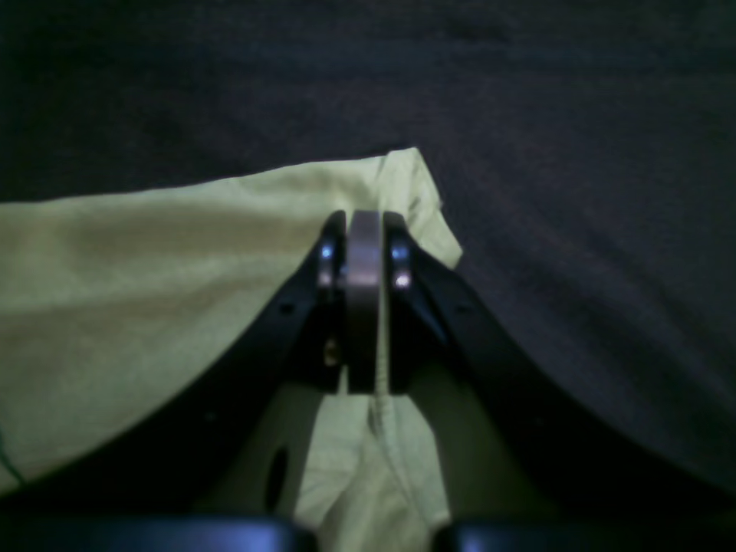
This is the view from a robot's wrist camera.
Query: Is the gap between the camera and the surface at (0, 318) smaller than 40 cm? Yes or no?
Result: Yes
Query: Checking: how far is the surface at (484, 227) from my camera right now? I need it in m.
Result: 0.174 m
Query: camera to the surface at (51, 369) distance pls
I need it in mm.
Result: 154 mm
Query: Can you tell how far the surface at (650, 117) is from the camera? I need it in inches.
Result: 7.2 in
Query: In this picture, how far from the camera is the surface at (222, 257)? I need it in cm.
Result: 15.9 cm
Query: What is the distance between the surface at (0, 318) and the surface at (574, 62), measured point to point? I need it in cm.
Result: 24.5 cm
